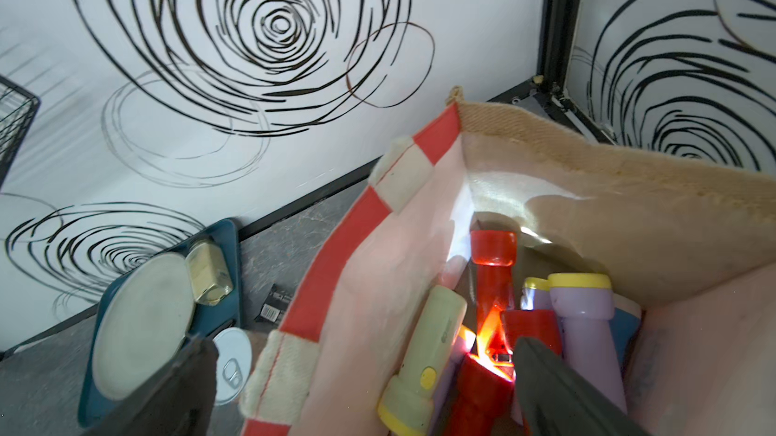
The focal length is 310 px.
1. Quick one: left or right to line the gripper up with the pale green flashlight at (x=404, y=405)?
Right
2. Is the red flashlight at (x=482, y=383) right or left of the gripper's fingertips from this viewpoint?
Right
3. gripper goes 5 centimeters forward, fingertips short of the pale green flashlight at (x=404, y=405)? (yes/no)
Yes
